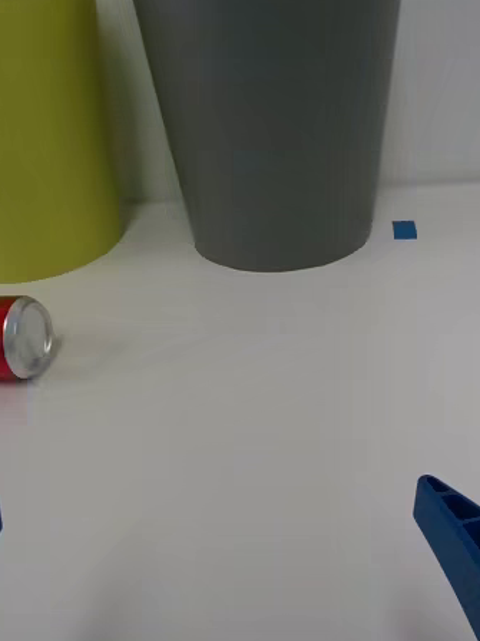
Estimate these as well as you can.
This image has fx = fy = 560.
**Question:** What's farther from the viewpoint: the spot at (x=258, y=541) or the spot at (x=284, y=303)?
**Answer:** the spot at (x=284, y=303)

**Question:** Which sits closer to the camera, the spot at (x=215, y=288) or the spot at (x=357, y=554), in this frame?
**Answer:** the spot at (x=357, y=554)

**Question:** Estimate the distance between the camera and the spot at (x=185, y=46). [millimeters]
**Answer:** roughly 365 millimeters

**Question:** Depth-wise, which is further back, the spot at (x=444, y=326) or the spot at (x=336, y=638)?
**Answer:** the spot at (x=444, y=326)

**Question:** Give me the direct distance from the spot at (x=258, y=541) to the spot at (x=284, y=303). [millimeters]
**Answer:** roughly 200 millimeters

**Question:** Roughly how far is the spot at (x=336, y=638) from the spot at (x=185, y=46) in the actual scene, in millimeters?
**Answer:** roughly 342 millimeters

